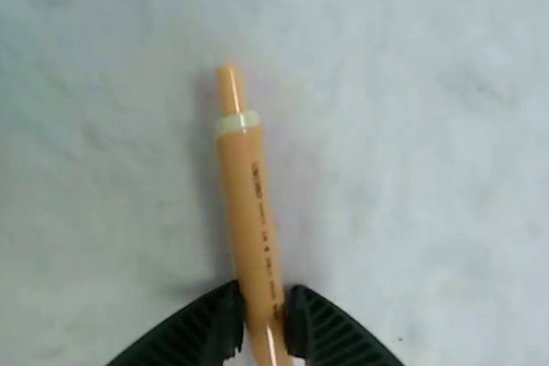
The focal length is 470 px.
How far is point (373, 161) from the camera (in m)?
0.121
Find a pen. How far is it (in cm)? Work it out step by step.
Position in the image: (245, 199)
Edges: (235, 272), (279, 266)
Size in pixels = √((279 - 235)² + (272 - 266)²) = 44 px
Real size ≈ 1.2 cm
Distance from the camera = focal length · real size / size in pixels = 470 · 1.2 / 44 = 12.8 cm
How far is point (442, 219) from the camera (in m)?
0.125
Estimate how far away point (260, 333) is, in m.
0.126
